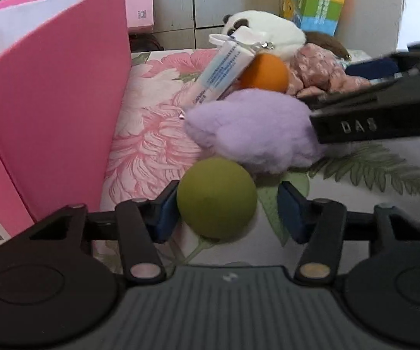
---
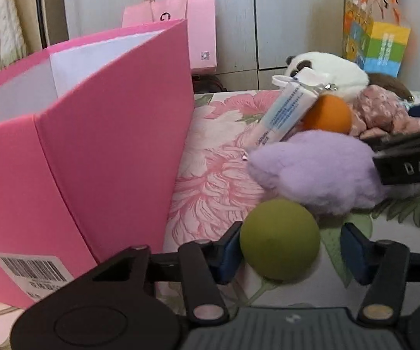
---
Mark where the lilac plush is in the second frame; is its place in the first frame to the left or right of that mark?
Left.
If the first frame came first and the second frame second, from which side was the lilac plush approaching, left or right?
Left.
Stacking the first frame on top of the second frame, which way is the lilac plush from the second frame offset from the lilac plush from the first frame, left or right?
Right.
